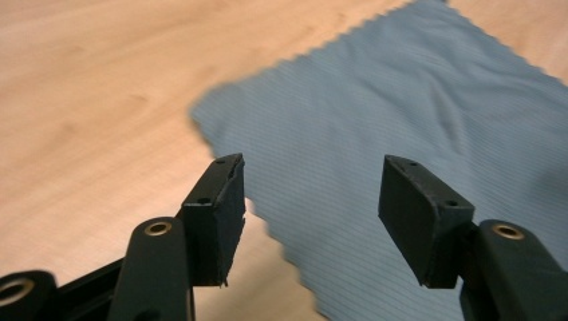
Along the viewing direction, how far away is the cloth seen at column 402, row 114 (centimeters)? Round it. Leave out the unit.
19
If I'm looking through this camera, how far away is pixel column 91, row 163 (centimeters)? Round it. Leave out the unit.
15
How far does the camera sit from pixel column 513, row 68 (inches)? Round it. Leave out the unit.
9
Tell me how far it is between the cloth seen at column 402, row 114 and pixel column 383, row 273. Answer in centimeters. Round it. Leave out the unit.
10
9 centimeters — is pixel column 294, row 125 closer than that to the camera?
No.
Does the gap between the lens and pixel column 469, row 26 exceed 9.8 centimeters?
Yes.
